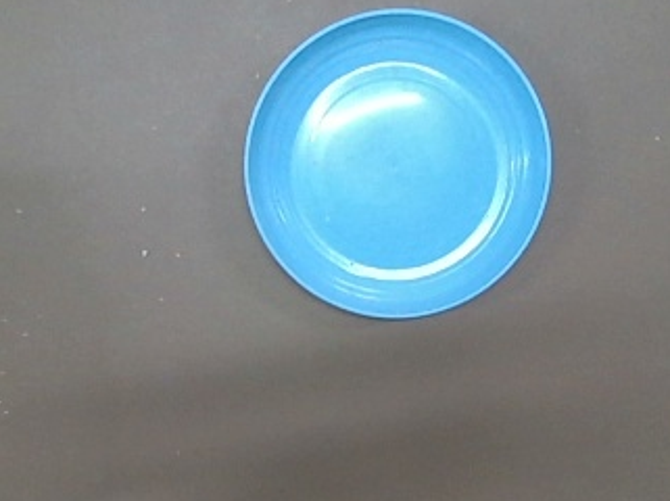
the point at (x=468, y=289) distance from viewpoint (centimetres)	54
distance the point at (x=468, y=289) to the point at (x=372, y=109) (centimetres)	13
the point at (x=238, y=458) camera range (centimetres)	57
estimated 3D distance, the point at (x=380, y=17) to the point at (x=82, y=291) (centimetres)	27
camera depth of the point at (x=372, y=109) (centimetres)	54
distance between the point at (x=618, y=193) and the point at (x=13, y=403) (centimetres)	44
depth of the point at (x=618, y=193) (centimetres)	56
